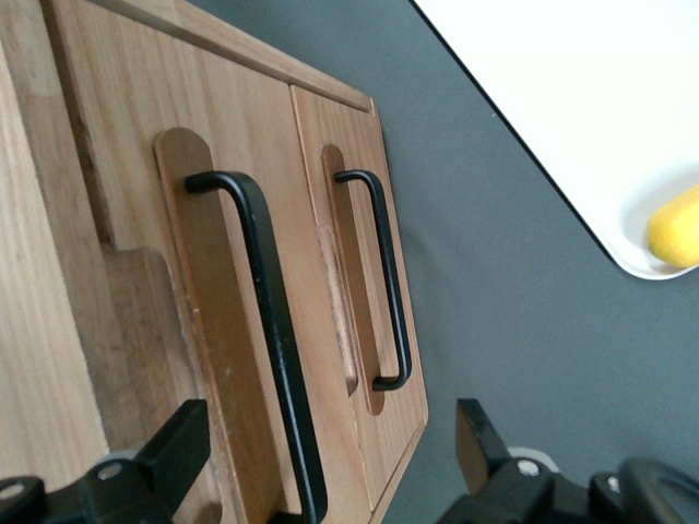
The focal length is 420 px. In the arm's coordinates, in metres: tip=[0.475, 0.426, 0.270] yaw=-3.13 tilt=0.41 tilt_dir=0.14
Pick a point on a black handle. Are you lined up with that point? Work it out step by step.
Black handle: pixel (246, 193)
Spot straight below the gripper: (462, 265)
Offset right in the image ≈ -0.039 m
Offset up in the image ≈ 0.077 m
Image right, in the arm's axes = (cos(yaw), sin(yaw)) = (cos(-3.13), sin(-3.13)) = (-1.000, -0.012)
Image up, in the arm's axes = (-sin(yaw), cos(yaw)) = (0.012, -1.000)
Move = offset right × image right + offset up × image up = -0.039 × (-1.000, -0.012) + 0.077 × (0.012, -1.000) = (0.040, -0.077) m
New position = tip + move = (0.475, 0.426) + (0.040, -0.077) = (0.515, 0.349) m
Length of the move = √(0.040² + (-0.077)²) = 0.087 m
Lined up (within 0.02 m)? 0.087 ≥ 0.02, so no
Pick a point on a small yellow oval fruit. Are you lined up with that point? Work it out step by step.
Small yellow oval fruit: pixel (673, 224)
Spot straight below the gripper: (462, 265)
Offset right in the image ≈ 0.159 m
Offset up in the image ≈ 0.047 m
Image right, in the arm's axes = (cos(yaw), sin(yaw)) = (cos(-3.13), sin(-3.13)) = (-1.000, -0.012)
Image up, in the arm's axes = (-sin(yaw), cos(yaw)) = (0.012, -1.000)
Move = offset right × image right + offset up × image up = 0.159 × (-1.000, -0.012) + 0.047 × (0.012, -1.000) = (-0.158, -0.049) m
New position = tip + move = (0.475, 0.426) + (-0.158, -0.049) = (0.317, 0.377) m
Length of the move = √((-0.158)² + (-0.049)²) = 0.165 m
Lined up (within 0.02 m)? 0.165 ≥ 0.02, so no
